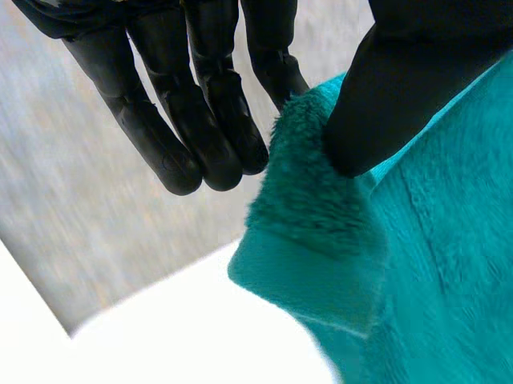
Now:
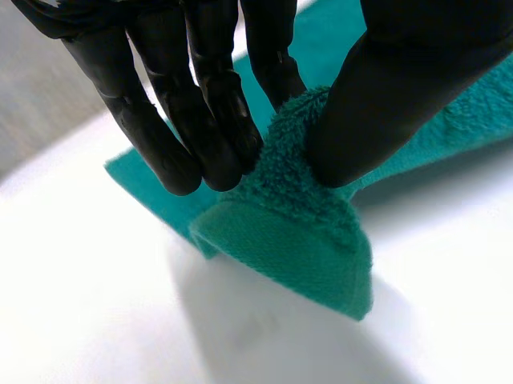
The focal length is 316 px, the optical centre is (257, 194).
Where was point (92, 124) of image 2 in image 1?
[157, 277]
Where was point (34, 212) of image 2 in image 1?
[101, 367]
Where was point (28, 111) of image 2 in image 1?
[111, 265]
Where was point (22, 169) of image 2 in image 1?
[92, 311]
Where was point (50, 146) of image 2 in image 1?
[119, 293]
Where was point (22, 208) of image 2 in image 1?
[90, 358]
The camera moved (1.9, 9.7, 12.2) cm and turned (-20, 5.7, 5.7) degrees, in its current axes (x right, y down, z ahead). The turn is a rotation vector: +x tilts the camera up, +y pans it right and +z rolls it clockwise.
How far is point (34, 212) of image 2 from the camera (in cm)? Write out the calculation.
Match in image 1: (101, 367)
Lens distortion: small
With the camera's turn undone = (101, 367) rotated by (20, -5.7, -5.7) degrees = (94, 262)
Parallax in x = 94 − 34 = 60 px
Pixels from centre = 94 − 257 = -163 px
Depth = (focal length × move right − pixels from centre × move ahead) / parallax = (316 × 1.9 − (-163) × 12.2) / 60 = (600.4 − (-1988.6)) / 60 = 2589 / 60 = 43.1 cm
